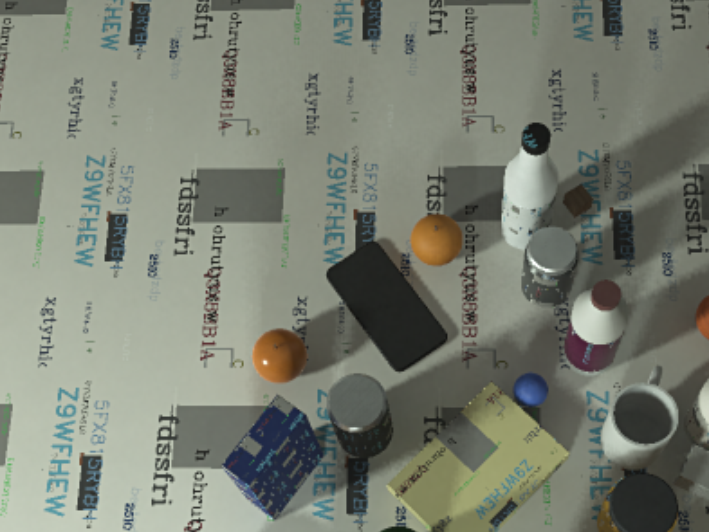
**Question:** What's the depth to the bottle near (596, 329)? (Unit: centimetres)
**Answer:** 128

**Question:** depth of the spot at pixel (417, 457)
(Unit: centimetres)
**Answer:** 135

**Question:** In the actual world, the bottle near (596, 329) is how far from the jar near (637, 514)? (Unit: centimetres)
**Answer:** 20

**Question:** Range to the jar near (637, 514)? (Unit: centimetres)
**Answer:** 124

**Question:** the depth at the spot at pixel (688, 525)? (Unit: centimetres)
**Answer:** 133

**Question:** Say how far the spot at pixel (509, 458) is from the spot at pixel (417, 457). (Unit: centimetres)
**Answer:** 10

**Question:** So how far away from us is the spot at pixel (509, 458) in this picture? (Unit: centimetres)
**Answer:** 135

